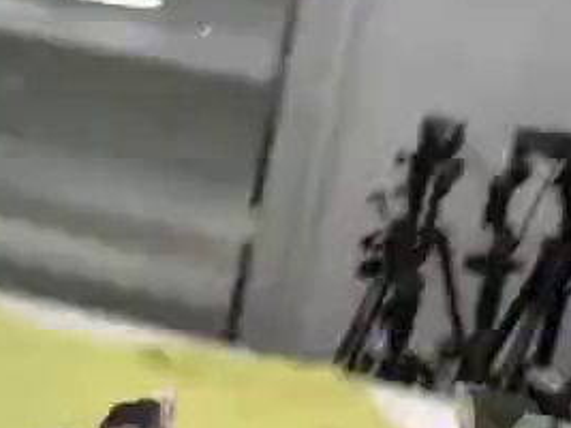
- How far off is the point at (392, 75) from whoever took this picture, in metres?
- approx. 1.59 metres
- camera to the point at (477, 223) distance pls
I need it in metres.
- approx. 1.58 metres
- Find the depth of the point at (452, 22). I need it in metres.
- approx. 1.57 metres
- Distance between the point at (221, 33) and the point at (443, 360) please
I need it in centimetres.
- approx. 80 centimetres
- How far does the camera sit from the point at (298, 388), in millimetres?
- approx. 588 millimetres
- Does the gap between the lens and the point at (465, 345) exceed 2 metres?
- no
